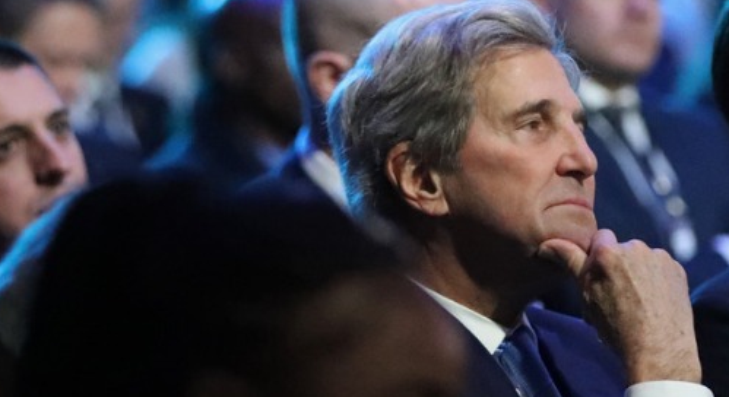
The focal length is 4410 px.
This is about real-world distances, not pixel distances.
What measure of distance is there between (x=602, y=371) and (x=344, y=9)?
8.31 feet

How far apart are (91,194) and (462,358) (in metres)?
0.56

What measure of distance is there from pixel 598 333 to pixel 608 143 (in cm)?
382

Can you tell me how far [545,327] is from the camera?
760cm

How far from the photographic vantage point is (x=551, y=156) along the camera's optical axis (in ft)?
23.9

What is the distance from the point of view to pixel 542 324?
762 centimetres

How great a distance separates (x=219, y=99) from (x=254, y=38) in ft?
0.73

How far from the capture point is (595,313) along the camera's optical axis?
7031mm

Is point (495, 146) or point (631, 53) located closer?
point (495, 146)

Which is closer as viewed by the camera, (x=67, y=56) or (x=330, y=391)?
(x=330, y=391)

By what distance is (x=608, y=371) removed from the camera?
7511 millimetres

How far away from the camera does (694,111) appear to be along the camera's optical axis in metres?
11.6

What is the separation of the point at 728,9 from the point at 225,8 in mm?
3313

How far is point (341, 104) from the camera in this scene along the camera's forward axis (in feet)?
24.9

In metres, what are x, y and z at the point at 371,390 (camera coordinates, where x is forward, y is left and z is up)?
(4.03, -0.01, -0.18)

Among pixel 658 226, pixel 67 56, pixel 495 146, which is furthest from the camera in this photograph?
pixel 67 56

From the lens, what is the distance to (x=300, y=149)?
30.8 ft

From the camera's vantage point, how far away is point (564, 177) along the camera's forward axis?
7.30m

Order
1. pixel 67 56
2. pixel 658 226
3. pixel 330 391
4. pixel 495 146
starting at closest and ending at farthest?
pixel 330 391 → pixel 495 146 → pixel 658 226 → pixel 67 56

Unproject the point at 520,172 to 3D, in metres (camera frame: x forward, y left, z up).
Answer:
(7.25, -0.26, 0.04)

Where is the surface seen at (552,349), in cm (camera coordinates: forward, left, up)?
(746, -32, -26)

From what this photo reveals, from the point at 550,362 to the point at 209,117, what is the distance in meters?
4.13

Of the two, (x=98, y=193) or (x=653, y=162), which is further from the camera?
(x=653, y=162)
